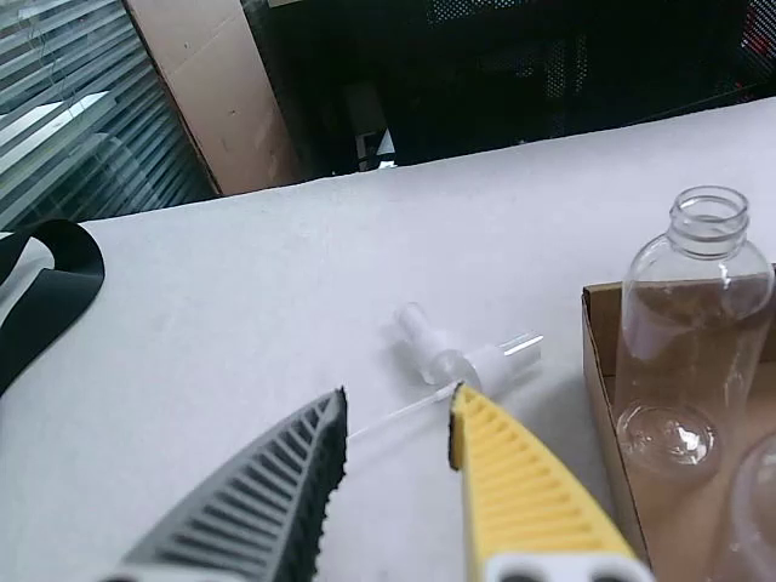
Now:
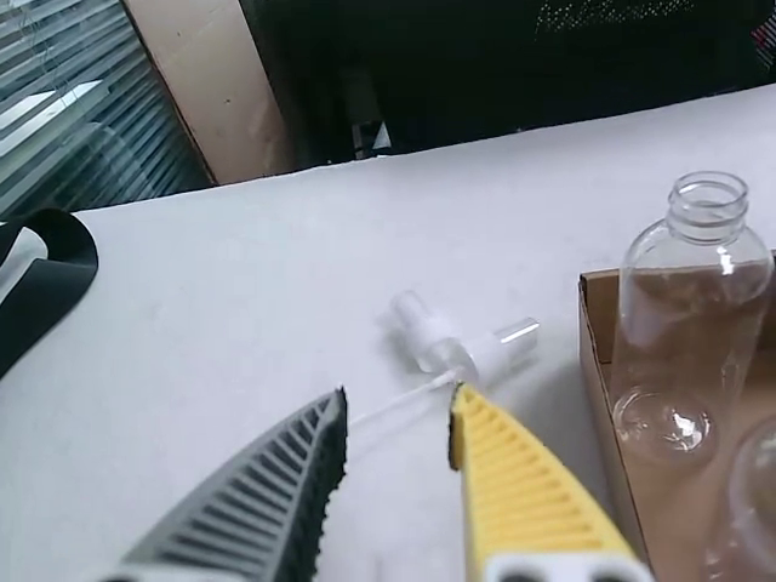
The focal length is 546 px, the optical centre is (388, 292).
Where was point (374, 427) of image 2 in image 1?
[376, 440]
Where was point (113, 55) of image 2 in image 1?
[120, 66]
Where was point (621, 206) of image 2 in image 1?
[624, 219]
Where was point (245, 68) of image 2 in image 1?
[251, 80]
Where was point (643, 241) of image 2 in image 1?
[645, 255]
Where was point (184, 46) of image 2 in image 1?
[191, 59]
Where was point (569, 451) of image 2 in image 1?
[572, 464]
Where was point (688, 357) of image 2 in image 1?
[690, 370]
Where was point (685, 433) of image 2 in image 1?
[690, 447]
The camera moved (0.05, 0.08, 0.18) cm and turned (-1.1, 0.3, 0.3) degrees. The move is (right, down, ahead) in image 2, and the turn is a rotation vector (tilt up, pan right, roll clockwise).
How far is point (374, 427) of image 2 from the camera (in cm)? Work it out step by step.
In image 1: (376, 440)
Lens distortion: small
With the camera's turn undone = (376, 440) rotated by (1.1, -0.3, -0.3) degrees = (374, 429)
Disparity in y = 429 - 427 = 2 px, too small to triangulate
Depth ≈ 26.6 cm
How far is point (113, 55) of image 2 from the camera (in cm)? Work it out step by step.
In image 1: (120, 66)
Lens distortion: small
With the camera's turn undone = (120, 66) rotated by (1.1, -0.3, -0.3) degrees = (113, 54)
Disparity in y = 54 - 55 = -1 px, too small to triangulate
Depth ≈ 100.3 cm
